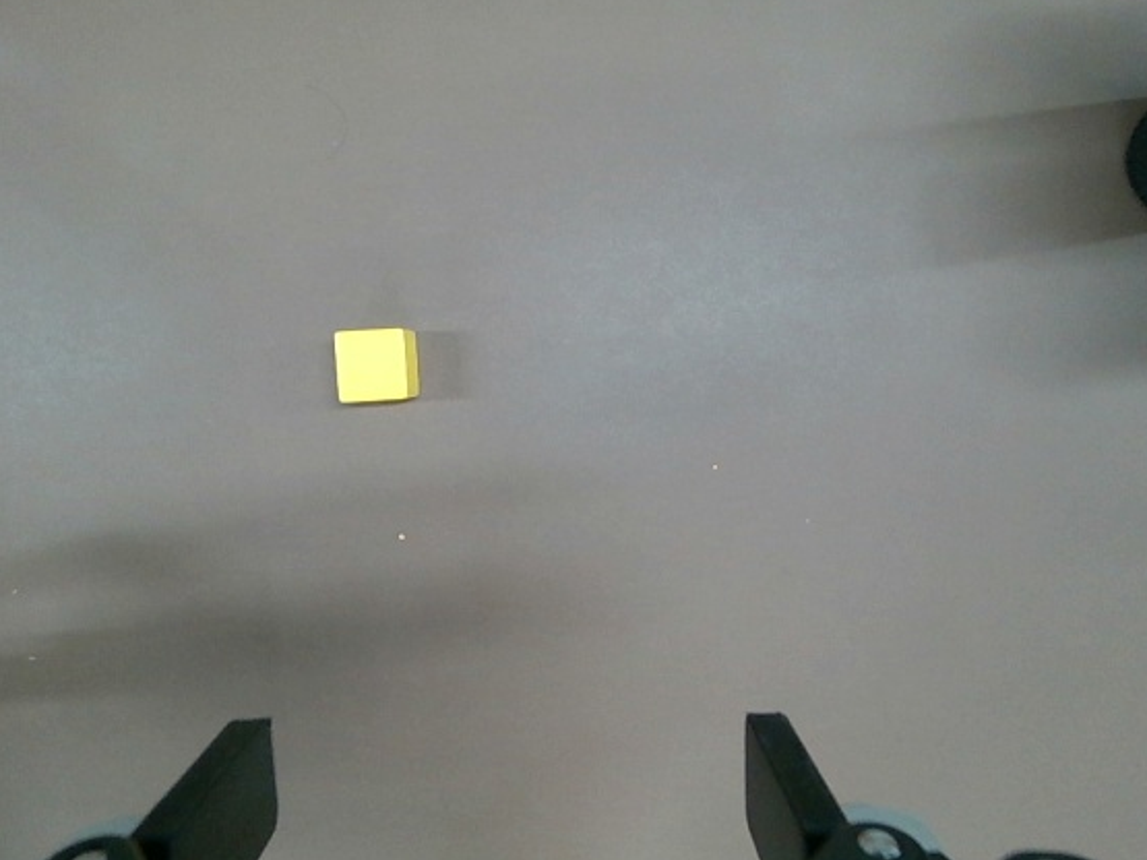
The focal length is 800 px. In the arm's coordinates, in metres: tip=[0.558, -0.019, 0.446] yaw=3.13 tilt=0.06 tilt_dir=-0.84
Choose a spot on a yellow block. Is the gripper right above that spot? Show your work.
Yellow block: at (377, 358)
Going straight down, the gripper lands at: (568, 476)
Gap right in the picture ≈ -0.131 m
Gap up in the picture ≈ 0.089 m
Picture right, in the arm's axes = (cos(yaw), sin(yaw)) = (cos(3.13), sin(3.13)) = (-1.000, 0.012)
Picture up, in the arm's axes = (-sin(yaw), cos(yaw)) = (-0.012, -1.000)
Move = gap right × picture right + gap up × picture up = -0.131 × (-1.000, 0.012) + 0.089 × (-0.012, -1.000) = (0.130, -0.091) m
Target = tip + move = (0.558, -0.019) + (0.130, -0.091) = (0.688, -0.110) m
Length of the move = √(0.130² + (-0.091)²) = 0.159 m
Lined up (within 0.02 m)? 0.159 ≥ 0.02, so no
